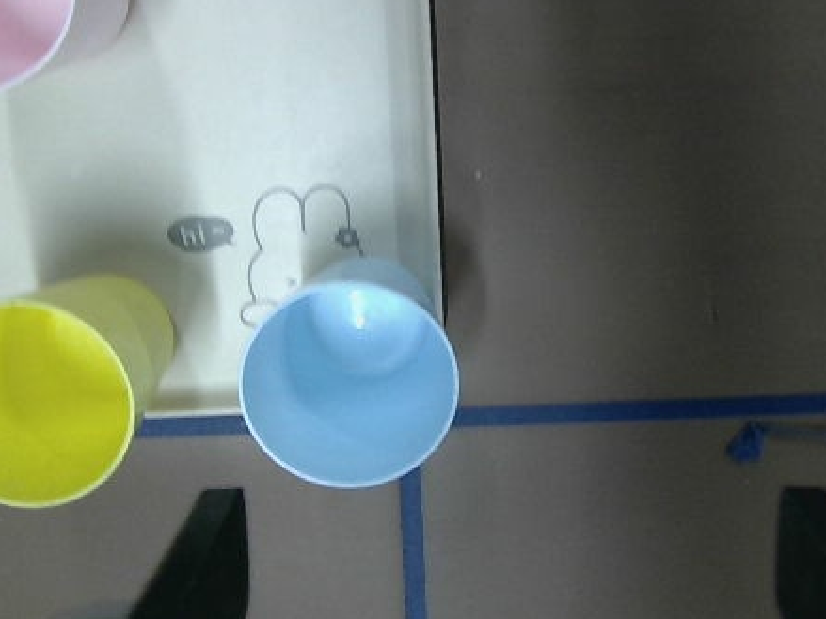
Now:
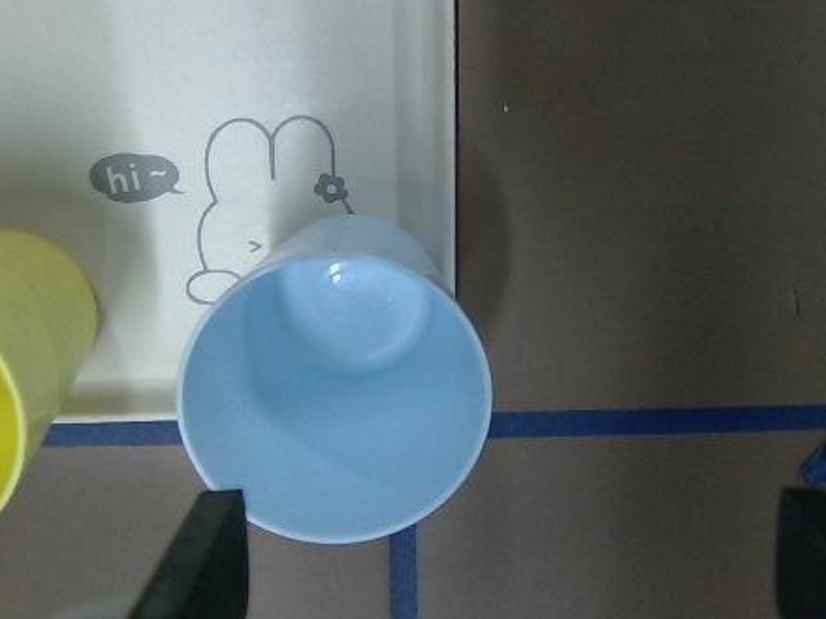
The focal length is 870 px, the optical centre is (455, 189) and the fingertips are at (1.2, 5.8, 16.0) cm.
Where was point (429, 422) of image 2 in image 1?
[424, 404]
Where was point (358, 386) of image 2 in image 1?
[370, 385]
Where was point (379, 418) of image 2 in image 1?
[387, 405]
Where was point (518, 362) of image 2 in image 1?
[496, 368]
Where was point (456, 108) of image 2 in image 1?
[438, 176]
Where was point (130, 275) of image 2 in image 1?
[198, 306]
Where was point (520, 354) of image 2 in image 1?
[497, 362]
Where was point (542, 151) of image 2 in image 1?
[507, 206]
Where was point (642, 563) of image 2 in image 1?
[603, 526]
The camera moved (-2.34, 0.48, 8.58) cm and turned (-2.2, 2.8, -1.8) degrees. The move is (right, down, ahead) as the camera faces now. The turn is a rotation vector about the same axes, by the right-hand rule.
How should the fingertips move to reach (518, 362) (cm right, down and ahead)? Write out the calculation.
In image 1: (496, 368)
Lens distortion: small
With the camera's turn undone = (496, 368) rotated by (2.2, -2.8, 1.8) degrees = (448, 334)
Disparity in x = 448 - 518 = -70 px
Pixels from centre = 448 - 455 = -7 px
Depth = (focal length × move right - pixels from centre × move ahead) / disparity = (870 × (-2.34) - (-7) × 8.58) / (-70) = (-2035.8 - (-60.06)) / (-70) = -1975.74 / (-70) = 28.2 cm
Right of the camera = (x - centre x) × depth / focal length = (518 - 455) × 28.2 / 870 = 2.0 cm
Down from the camera = (y - centre y) × depth / focal length = (362 - 189) × 28.2 / 870 = 5.6 cm
From the fingertips = (right, down, depth) - fingertips = (2.0, 5.6, 28.2) - (1.2, 5.8, 16.0) = (0.8, -0.2, 12.2) cm
Between the fingers? no
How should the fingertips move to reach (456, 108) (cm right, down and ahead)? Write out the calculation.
In image 1: (438, 176)
Lens distortion: small
With the camera's turn undone = (438, 176) rotated by (2.2, -2.8, 1.8) degrees = (396, 141)
Disparity in x = 396 - 456 = -60 px
Pixels from centre = 396 - 455 = -59 px
Depth = (focal length × move right - pixels from centre × move ahead) / disparity = (870 × (-2.34) - (-59) × 8.58) / (-60) = (-2035.8 - (-506.22)) / (-60) = -1529.58 / (-60) = 25.5 cm
Right of the camera = (x - centre x) × depth / focal length = (456 - 455) × 25.5 / 870 = 0.0 cm
Down from the camera = (y - centre y) × depth / focal length = (108 - 189) × 25.5 / 870 = -2.4 cm
From the fingertips = (right, down, depth) - fingertips = (0.0, -2.4, 25.5) - (1.2, 5.8, 16.0) = (-1.2, -8.2, 9.5) cm
Between the fingers? no
